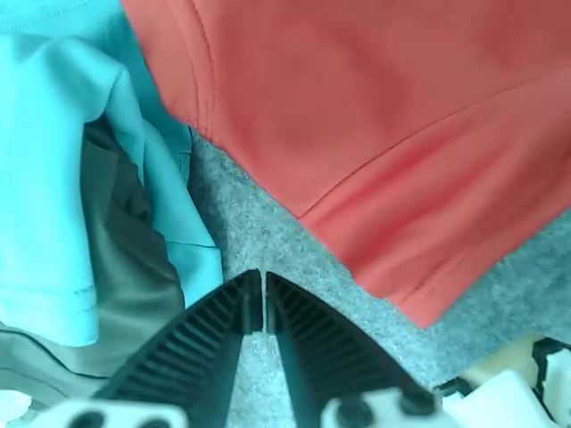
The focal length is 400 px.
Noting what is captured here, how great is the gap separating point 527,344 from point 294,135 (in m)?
0.153

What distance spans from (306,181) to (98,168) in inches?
3.17

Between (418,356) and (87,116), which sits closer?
(87,116)

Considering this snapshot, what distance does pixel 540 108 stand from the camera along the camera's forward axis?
6.34 inches

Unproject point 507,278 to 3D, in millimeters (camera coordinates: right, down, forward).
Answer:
(108, 32, 191)

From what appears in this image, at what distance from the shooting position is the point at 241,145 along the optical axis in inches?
6.86

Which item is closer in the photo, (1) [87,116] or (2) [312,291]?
(1) [87,116]

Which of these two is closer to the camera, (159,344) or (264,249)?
(159,344)

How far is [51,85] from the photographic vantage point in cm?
12.3

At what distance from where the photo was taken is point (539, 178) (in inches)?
6.61

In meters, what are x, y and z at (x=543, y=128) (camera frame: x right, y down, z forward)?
(0.106, -0.032, 0.161)

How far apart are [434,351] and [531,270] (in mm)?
58

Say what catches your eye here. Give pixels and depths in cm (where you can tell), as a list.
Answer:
- dark grey garment (126, 259): 13.4 cm
- teal shirt (53, 134): 12.0 cm
- red shirt (384, 134)

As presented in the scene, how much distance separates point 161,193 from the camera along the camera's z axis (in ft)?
0.547

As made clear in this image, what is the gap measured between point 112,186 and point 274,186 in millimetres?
66

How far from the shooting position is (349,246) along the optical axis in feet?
0.572

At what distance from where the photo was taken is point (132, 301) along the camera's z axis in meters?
0.141

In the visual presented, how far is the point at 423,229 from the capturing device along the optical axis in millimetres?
171
